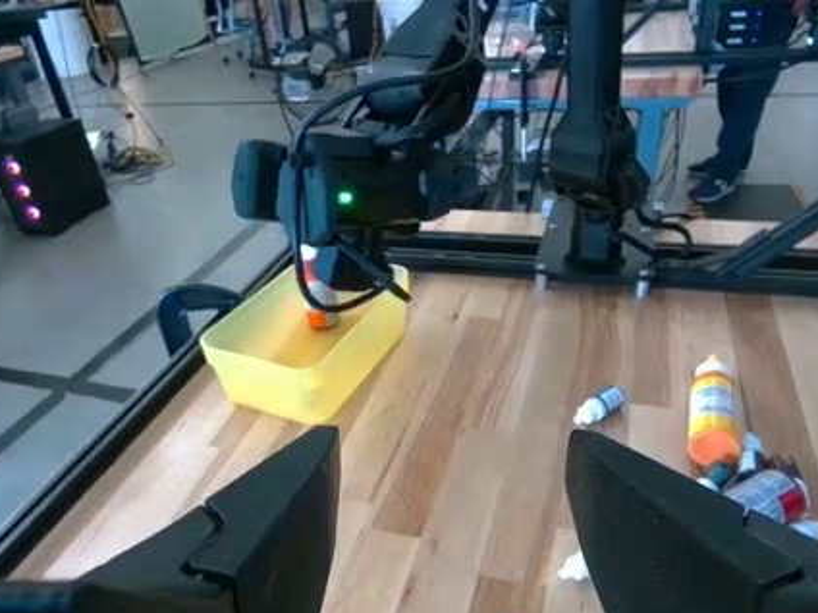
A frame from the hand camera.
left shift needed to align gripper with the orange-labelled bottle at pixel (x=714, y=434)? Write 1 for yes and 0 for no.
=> 0
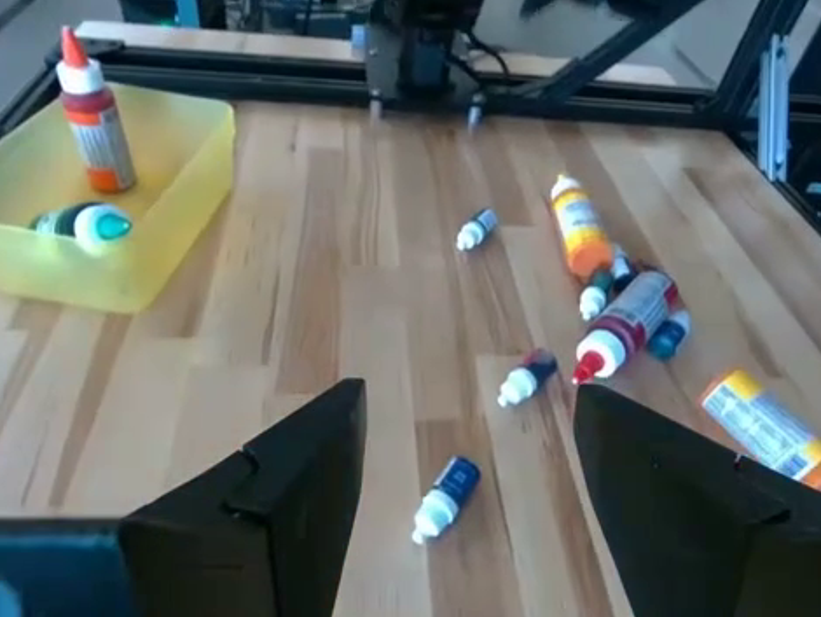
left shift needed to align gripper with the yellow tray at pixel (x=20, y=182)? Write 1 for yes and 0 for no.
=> 1
